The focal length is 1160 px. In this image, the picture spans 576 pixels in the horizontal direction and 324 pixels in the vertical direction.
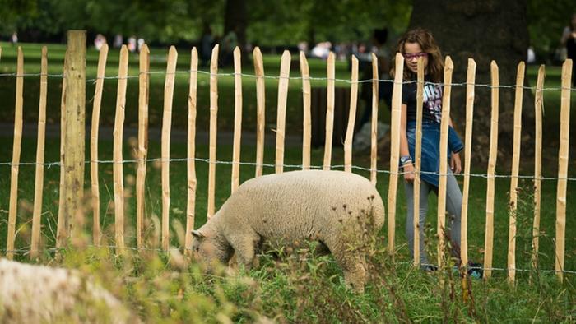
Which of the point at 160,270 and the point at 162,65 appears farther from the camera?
the point at 162,65

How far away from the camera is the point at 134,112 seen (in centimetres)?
2184

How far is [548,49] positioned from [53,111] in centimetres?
4767

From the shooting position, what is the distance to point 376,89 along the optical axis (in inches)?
304

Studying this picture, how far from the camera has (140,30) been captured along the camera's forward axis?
6419 cm

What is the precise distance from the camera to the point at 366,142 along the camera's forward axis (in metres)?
15.8

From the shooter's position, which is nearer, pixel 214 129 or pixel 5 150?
pixel 214 129

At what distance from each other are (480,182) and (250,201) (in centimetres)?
651

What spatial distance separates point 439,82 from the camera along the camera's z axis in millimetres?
7996

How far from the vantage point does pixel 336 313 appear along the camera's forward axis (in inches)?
242

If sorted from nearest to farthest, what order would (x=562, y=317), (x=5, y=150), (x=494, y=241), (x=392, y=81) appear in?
(x=562, y=317)
(x=392, y=81)
(x=494, y=241)
(x=5, y=150)

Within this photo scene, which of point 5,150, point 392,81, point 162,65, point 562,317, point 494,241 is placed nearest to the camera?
point 562,317

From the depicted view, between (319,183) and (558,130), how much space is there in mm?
12959

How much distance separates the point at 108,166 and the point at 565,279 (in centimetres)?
779

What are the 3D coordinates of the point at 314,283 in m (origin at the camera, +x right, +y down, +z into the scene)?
(0.14, 0.62, 5.96)

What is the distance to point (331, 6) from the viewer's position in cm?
4131

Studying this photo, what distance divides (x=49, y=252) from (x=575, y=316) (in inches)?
141

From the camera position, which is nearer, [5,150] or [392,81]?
[392,81]

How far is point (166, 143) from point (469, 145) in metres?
2.05

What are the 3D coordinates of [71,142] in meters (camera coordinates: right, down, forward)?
(-1.47, -0.13, 7.88)

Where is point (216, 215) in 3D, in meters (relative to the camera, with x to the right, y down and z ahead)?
(-0.45, 0.34, 7.43)

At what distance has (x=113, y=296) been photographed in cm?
484

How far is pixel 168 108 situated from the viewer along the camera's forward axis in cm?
783
